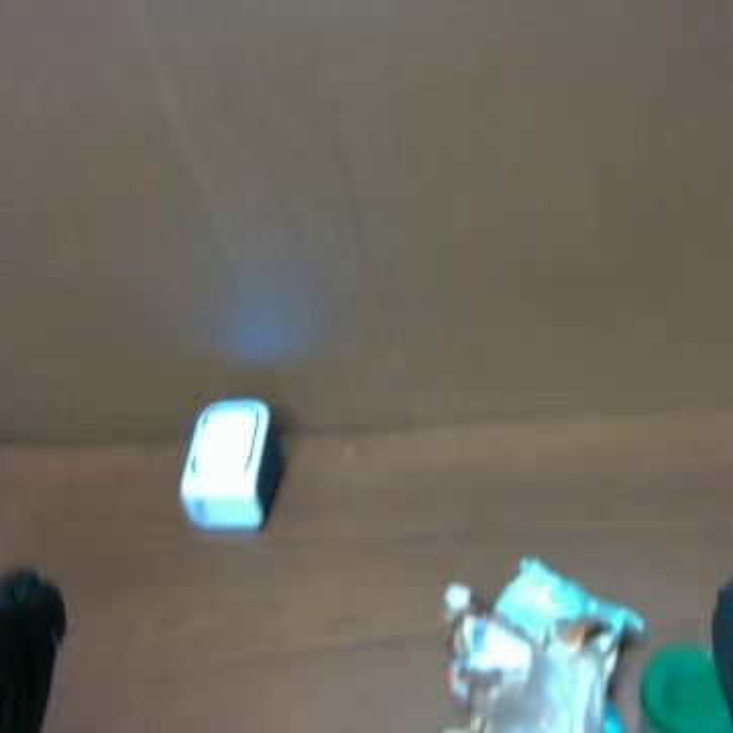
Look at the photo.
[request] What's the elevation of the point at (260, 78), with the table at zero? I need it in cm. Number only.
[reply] 43.2
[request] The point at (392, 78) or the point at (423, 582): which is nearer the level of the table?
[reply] point at (423, 582)
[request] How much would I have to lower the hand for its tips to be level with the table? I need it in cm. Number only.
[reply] 48.1
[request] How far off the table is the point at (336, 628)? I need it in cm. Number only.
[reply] 0.0
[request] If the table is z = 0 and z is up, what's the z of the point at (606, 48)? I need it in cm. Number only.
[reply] 40.4
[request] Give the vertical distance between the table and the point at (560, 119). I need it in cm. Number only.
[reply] 35.2
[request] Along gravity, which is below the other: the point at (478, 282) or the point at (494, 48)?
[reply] point at (478, 282)
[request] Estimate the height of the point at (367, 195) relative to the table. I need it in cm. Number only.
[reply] 30.8
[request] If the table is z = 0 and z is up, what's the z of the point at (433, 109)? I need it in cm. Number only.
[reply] 37.9
